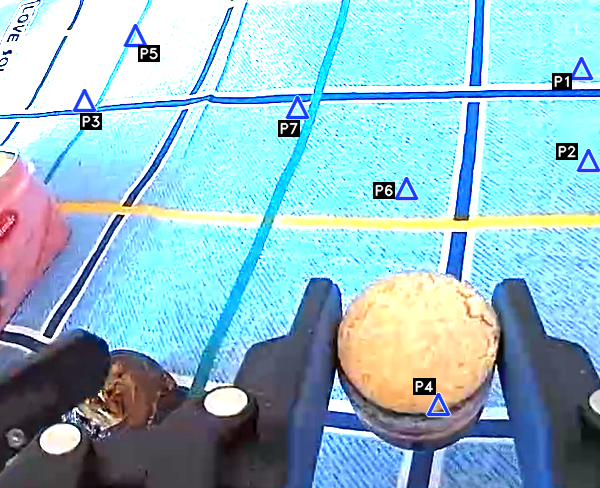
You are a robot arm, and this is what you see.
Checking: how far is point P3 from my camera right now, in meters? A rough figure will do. 0.35
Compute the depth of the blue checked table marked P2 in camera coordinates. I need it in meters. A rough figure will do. 0.20
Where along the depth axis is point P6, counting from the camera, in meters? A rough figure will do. 0.22
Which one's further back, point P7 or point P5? point P5
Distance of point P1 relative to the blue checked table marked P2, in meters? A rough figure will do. 0.06
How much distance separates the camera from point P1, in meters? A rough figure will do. 0.23
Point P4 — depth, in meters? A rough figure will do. 0.10
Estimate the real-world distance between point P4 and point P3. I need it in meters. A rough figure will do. 0.32
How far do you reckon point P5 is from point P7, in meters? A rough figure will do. 0.16
